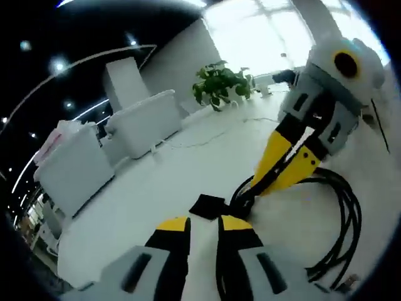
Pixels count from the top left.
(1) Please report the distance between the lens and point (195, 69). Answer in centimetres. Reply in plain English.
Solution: Relative to the camera, point (195, 69) sits at a depth of 249.9 centimetres.
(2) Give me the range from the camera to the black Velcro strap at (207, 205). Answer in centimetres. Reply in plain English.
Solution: The black Velcro strap at (207, 205) lies at roughly 17.5 centimetres from the camera.
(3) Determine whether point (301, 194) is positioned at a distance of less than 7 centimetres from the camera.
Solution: no
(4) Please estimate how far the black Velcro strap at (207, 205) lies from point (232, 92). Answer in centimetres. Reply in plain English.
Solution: The distance of the black Velcro strap at (207, 205) from point (232, 92) is about 77.4 centimetres.
